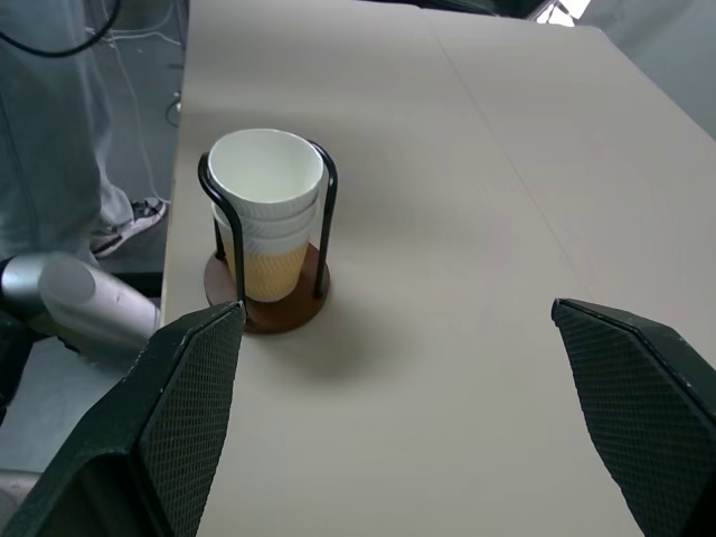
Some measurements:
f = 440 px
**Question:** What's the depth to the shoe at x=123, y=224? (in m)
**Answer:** I'd say 1.235 m.

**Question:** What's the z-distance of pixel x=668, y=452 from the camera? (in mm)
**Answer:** Maybe 66 mm.

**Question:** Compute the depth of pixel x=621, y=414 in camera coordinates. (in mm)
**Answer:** Approximately 78 mm.

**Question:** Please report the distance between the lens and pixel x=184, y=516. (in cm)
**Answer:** Around 6.7 cm.

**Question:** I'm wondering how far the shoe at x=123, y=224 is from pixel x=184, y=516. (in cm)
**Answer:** Best guess: 133.1 cm.

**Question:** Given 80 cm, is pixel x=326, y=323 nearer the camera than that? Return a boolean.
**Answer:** True

